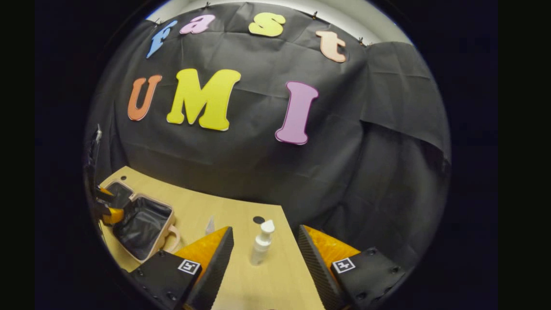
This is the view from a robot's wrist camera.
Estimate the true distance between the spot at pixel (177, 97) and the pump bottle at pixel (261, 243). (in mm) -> Somewhere around 757 mm.
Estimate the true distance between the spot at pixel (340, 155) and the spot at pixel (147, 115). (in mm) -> Somewhere around 1052 mm.
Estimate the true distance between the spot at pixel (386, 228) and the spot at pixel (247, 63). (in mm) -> Somewhere around 1131 mm.
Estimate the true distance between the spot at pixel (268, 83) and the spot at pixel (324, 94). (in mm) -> Somewhere around 273 mm.
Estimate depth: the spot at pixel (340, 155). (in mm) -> Around 815 mm.
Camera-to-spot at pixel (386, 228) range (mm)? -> The spot at pixel (386, 228) sits about 575 mm away.
